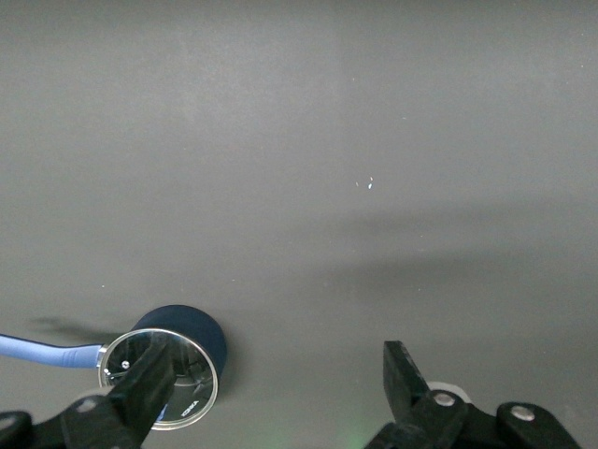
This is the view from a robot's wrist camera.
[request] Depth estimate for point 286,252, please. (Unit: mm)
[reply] 555 millimeters
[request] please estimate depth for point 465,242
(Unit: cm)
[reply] 54.7 centimeters
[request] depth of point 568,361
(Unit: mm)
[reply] 594 millimeters
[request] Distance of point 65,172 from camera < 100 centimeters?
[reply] yes
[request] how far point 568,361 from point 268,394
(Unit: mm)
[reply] 504 millimeters
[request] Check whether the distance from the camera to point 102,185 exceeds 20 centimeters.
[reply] yes
